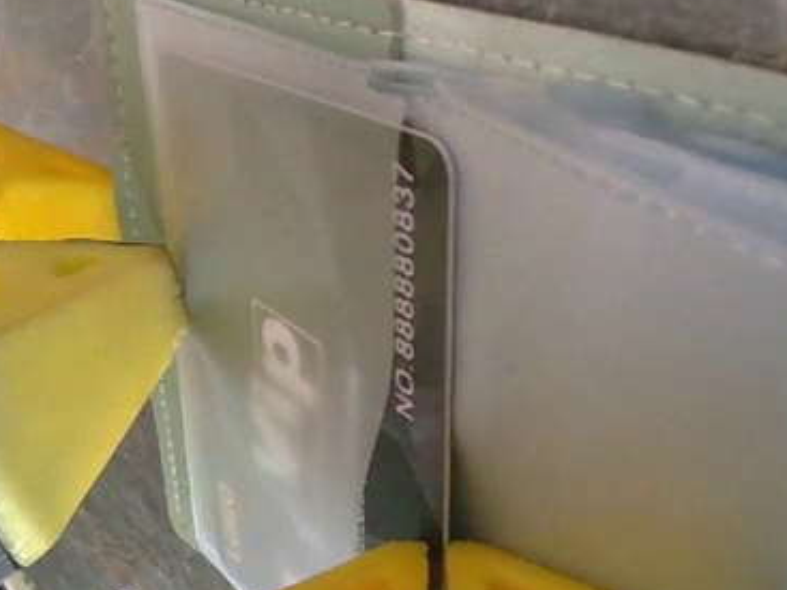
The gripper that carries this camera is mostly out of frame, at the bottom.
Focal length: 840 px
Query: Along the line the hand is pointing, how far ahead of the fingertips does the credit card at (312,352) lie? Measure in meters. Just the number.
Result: 0.026
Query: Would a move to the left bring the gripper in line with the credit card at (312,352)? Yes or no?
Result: Yes.
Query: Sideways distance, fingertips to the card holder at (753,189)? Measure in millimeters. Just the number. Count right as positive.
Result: 23
